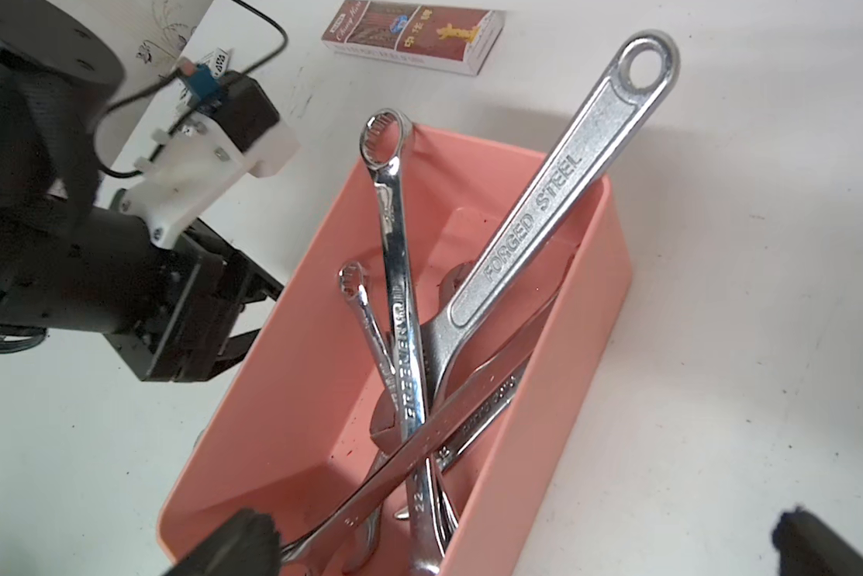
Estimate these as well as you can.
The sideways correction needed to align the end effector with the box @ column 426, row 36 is 0.072 m to the left.
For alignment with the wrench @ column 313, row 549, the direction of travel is left.
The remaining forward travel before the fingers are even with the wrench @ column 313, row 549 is 0.106 m.
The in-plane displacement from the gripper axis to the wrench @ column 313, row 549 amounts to 0.099 m to the left and 0.156 m down.
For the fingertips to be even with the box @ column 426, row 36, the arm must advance 0.400 m.
